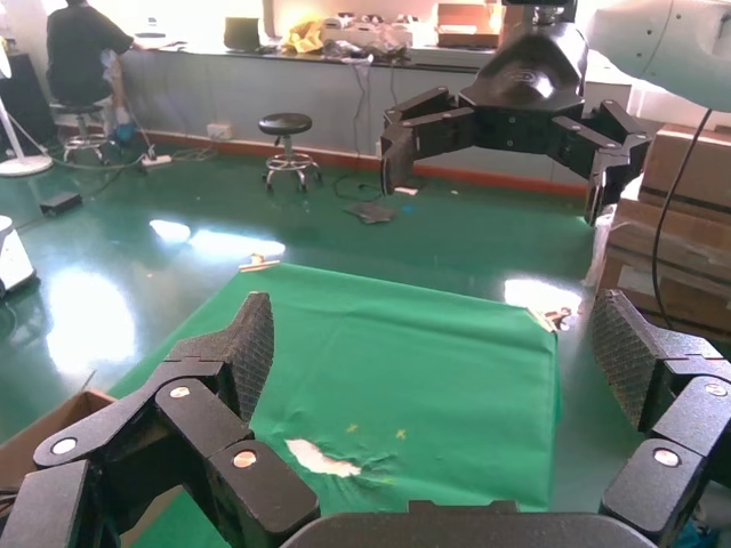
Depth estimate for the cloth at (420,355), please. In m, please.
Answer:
0.75m
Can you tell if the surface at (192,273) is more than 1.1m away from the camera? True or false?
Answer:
True
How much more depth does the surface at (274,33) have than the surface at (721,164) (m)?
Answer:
1.97m
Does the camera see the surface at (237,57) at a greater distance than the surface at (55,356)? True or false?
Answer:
True
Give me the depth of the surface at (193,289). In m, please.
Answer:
2.39m
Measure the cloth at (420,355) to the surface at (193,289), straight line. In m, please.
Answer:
1.86m
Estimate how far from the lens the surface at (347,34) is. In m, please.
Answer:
3.25m
